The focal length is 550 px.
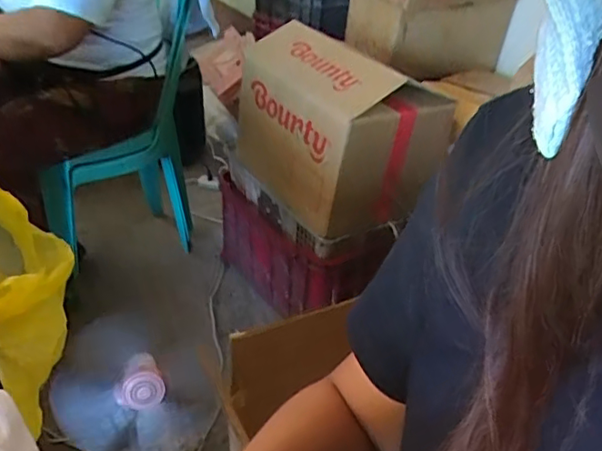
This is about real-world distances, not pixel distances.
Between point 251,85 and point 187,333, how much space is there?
601 millimetres

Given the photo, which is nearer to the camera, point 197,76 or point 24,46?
point 24,46

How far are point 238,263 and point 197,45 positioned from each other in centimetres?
86.2

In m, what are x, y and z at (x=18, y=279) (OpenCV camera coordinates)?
(-0.285, 0.055, 0.556)

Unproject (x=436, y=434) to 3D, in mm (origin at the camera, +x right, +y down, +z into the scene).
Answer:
(66, 102, 269)

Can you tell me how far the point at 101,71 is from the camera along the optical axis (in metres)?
1.218

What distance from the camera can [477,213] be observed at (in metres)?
0.253

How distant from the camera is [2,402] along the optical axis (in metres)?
0.377

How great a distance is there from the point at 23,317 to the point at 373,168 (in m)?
0.764

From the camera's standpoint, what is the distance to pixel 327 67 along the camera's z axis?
120.7 cm

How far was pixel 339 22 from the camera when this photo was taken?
1.817 metres

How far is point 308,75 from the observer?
1.201 metres

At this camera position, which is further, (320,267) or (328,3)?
(328,3)

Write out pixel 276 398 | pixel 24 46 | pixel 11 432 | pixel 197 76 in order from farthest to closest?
pixel 197 76 > pixel 24 46 > pixel 276 398 > pixel 11 432

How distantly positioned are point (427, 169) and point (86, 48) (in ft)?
2.596

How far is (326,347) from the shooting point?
37.15 inches

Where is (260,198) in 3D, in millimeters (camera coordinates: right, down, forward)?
(-105, -69, 1426)

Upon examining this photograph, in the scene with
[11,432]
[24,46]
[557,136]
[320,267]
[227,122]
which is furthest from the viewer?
[227,122]

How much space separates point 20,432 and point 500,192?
1.108ft

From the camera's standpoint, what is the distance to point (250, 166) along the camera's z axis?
1.229 m

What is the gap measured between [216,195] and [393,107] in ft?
3.323

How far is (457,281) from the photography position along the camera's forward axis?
26.1cm
